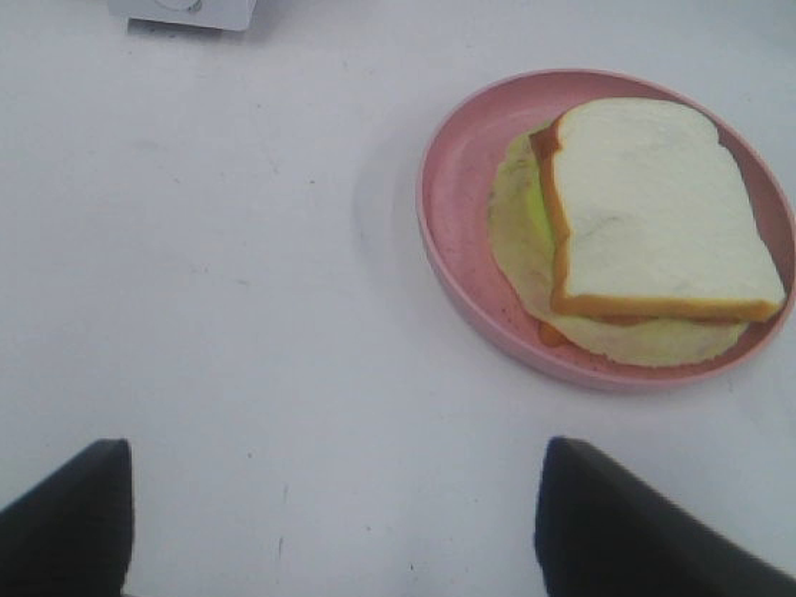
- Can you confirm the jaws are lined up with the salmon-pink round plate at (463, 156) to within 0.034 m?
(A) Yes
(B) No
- (B) No
